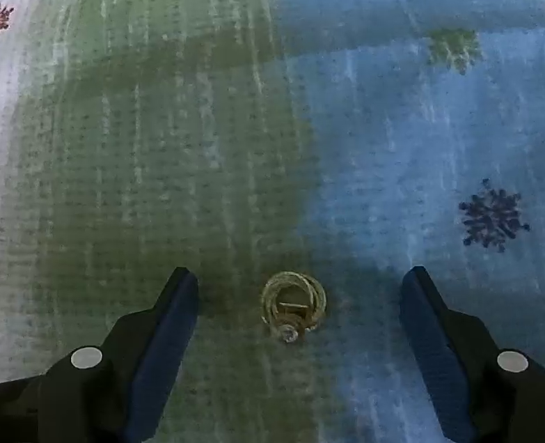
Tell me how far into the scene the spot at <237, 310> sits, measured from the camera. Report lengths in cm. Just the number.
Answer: 11.7
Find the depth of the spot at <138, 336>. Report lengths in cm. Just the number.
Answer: 8.7
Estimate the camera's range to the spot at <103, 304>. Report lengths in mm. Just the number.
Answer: 119
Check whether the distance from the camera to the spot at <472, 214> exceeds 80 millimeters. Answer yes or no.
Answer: Yes
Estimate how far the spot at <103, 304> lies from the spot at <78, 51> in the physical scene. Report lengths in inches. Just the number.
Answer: 3.6
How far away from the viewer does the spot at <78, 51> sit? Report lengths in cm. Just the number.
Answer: 14.0
